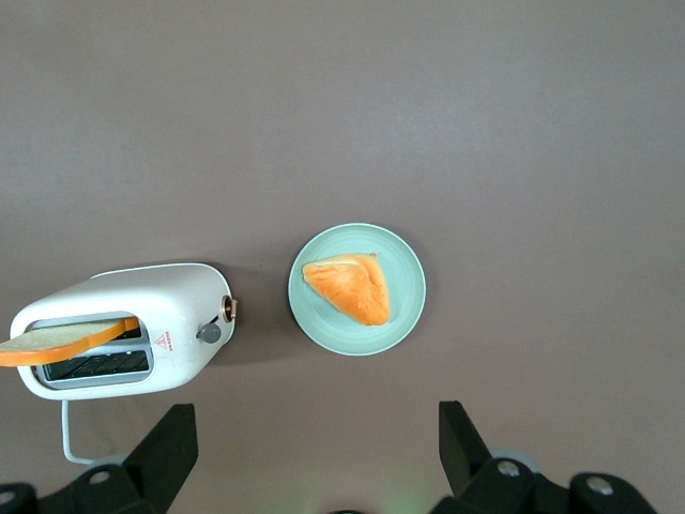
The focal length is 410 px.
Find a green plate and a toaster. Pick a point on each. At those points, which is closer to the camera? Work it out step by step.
Green plate: at (344, 336), depth ≈ 62.5 cm
Toaster: at (182, 304), depth ≈ 48.2 cm
Depths: 48.2 < 62.5
Closer to the camera: toaster
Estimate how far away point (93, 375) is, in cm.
50.2
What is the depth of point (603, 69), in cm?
55.9
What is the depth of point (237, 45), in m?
0.568
